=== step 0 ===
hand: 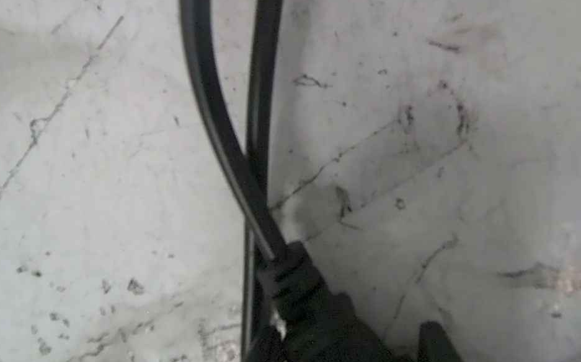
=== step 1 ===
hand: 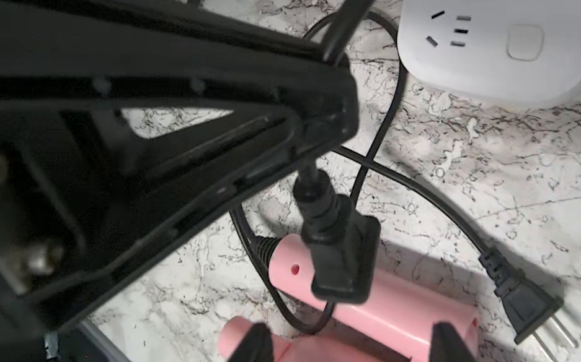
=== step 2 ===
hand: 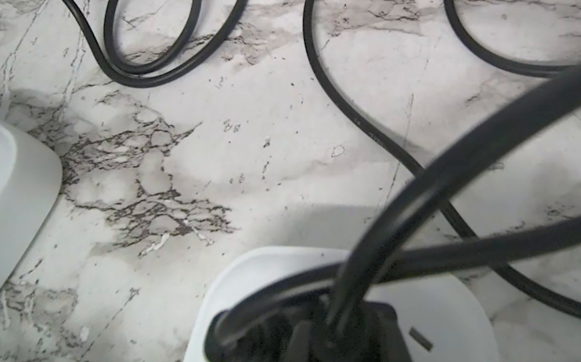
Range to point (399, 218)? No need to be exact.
roughly 67 mm
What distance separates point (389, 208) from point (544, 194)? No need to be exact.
roughly 111 mm
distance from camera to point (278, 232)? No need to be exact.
roughly 186 mm
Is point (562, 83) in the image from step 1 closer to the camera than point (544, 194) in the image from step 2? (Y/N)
N
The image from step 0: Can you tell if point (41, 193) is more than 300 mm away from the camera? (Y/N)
N
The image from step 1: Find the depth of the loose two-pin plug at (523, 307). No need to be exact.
roughly 197 mm
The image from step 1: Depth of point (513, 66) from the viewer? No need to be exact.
roughly 181 mm
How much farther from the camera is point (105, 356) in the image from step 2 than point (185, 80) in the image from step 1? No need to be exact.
119 mm
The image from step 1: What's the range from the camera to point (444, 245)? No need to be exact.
roughly 236 mm
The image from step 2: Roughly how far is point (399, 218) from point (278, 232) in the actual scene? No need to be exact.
roughly 122 mm
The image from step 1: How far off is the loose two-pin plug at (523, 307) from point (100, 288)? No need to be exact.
roughly 185 mm
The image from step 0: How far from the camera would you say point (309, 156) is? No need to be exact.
roughly 99 mm
